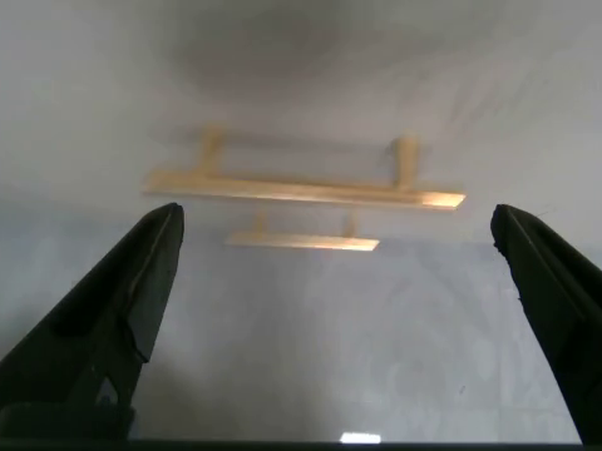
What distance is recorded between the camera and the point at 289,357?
568mm

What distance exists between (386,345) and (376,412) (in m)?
0.092

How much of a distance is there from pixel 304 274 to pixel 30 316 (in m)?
0.392

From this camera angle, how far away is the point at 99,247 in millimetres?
602

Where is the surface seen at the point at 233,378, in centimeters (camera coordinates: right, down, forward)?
(-9.2, 21.1, 56.8)

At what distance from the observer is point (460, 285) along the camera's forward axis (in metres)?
0.579

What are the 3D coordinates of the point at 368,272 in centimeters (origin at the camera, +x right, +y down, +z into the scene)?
(9.5, 6.7, 58.3)

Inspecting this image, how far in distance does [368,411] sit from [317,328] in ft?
0.431

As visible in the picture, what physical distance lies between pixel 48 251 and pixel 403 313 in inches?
20.32

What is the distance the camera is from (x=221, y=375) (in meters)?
0.569

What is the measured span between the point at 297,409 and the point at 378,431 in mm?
117

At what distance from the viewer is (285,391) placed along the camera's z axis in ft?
1.853

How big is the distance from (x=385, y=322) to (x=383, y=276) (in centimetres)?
6.4

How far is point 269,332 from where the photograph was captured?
57.3 cm

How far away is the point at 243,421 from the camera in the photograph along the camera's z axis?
22.29 inches

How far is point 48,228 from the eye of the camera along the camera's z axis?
604 mm

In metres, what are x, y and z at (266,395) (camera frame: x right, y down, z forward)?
(-0.047, 0.234, 0.566)

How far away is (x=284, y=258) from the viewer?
0.587 metres
